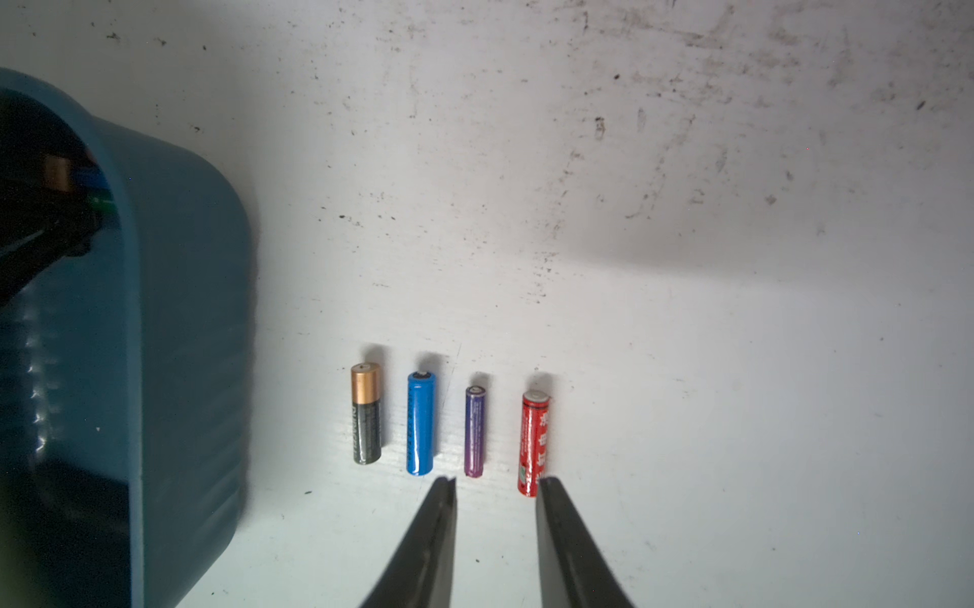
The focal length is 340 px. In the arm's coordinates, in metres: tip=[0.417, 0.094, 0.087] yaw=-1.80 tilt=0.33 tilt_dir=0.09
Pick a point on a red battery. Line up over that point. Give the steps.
Red battery: at (535, 402)
Going straight down, the gripper lands at: (505, 385)
Offset right in the picture ≈ 0.015 m
Offset up in the picture ≈ -0.004 m
Picture right, in the arm's axes = (cos(yaw), sin(yaw)) = (cos(-1.80), sin(-1.80)) = (-0.227, -0.974)
Picture up, in the arm's axes = (-sin(yaw), cos(yaw)) = (0.974, -0.227)
Move = offset right × picture right + offset up × picture up = 0.015 × (-0.227, -0.974) + (-0.004) × (0.974, -0.227) = (-0.007, -0.014) m
New position = tip + move = (0.417, 0.094) + (-0.007, -0.014) = (0.410, 0.080) m
Distance to move = √((-0.007)² + (-0.014)²) = 0.016 m
Lined up already (within 0.02 m)? 0.016 < 0.02, so yes
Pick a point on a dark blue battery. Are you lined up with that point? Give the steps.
Dark blue battery: at (421, 412)
Going straight down, the gripper lands at: (505, 385)
Offset right in the picture ≈ -0.040 m
Offset up in the picture ≈ -0.011 m
Picture right, in the arm's axes = (cos(yaw), sin(yaw)) = (cos(-1.80), sin(-1.80)) = (-0.227, -0.974)
Picture up, in the arm's axes = (-sin(yaw), cos(yaw)) = (0.974, -0.227)
Move = offset right × picture right + offset up × picture up = -0.040 × (-0.227, -0.974) + (-0.011) × (0.974, -0.227) = (-0.002, 0.041) m
New position = tip + move = (0.417, 0.094) + (-0.002, 0.041) = (0.415, 0.135) m
Distance to move = √((-0.002)² + 0.041²) = 0.041 m
Lined up (within 0.02 m)? 0.041 ≥ 0.02, so no
